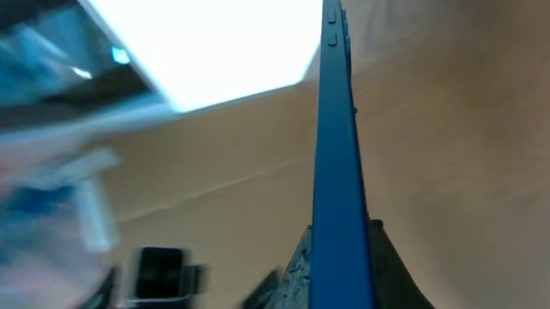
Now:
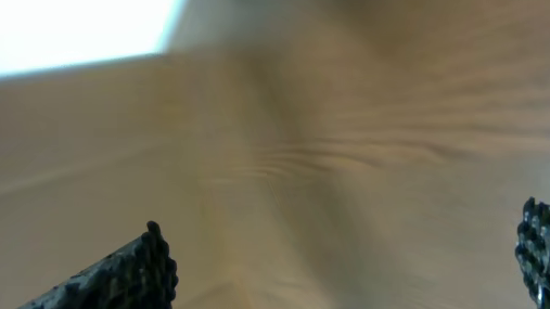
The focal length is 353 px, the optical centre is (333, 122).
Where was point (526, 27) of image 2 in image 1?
out of view
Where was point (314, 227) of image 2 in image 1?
[458, 243]
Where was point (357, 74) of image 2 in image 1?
[496, 117]
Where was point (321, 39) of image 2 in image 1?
[462, 85]
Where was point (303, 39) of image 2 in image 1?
[446, 84]
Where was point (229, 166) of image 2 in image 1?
[380, 182]
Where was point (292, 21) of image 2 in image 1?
[436, 69]
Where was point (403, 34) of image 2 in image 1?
[537, 87]
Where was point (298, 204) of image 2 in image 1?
[444, 221]
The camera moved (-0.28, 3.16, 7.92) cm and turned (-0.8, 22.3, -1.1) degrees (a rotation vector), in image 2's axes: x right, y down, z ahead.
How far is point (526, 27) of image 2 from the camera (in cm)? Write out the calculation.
Same point in image 1: out of view, so can't triangulate
Depth ≈ 18.8 cm
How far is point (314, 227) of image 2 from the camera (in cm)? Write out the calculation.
Same point in image 1: (458, 243)
Lens distortion: small
With the camera's turn undone = (458, 243) rotated by (0.8, -22.3, 1.1) degrees = (313, 232)
Parallax in y = 232 − 227 = 5 px, too small to triangulate
Depth ≈ 42.3 cm
